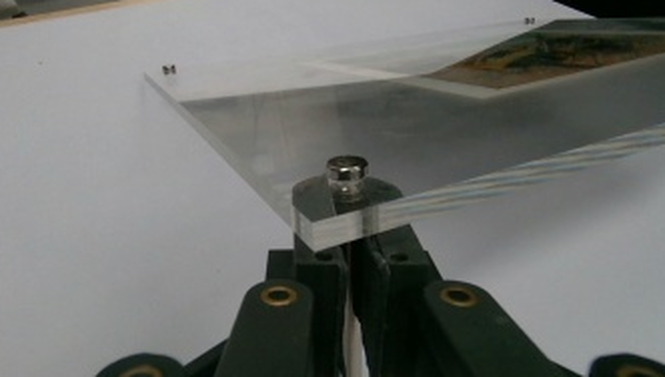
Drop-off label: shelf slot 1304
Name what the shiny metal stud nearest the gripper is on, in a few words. The corner of the clear panel.
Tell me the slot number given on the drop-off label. The drop-off label gives shelf slot 1304.
Quick one: depth of pixel (131, 295) (mm)? 160
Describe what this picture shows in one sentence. A black gripper holds the corner of a clear panel with small shiny metal studs at its corners and a picture partly visible in it, above a white surface.
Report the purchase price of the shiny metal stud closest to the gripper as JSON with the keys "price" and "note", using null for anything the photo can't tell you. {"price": null, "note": "The photo does not show what the stud cost."}
i need the depth for the metal stud at (347, 171)
Measure in mm. 95
